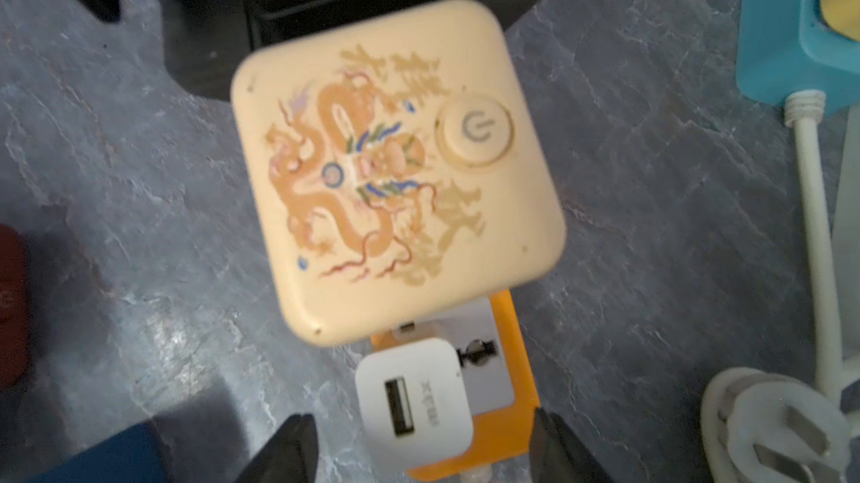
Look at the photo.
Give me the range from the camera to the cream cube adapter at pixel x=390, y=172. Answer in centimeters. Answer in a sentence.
From the lens, the cream cube adapter at pixel x=390, y=172 is about 6.7 centimetres away.
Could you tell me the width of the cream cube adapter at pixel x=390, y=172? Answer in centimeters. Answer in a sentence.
The true width of the cream cube adapter at pixel x=390, y=172 is 5.1 centimetres.
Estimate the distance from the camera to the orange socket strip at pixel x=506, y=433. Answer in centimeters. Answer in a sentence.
In this image, the depth of the orange socket strip at pixel x=506, y=433 is roughly 11.8 centimetres.
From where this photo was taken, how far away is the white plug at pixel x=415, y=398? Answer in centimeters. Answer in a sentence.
From where the picture was taken, the white plug at pixel x=415, y=398 is about 8.9 centimetres away.
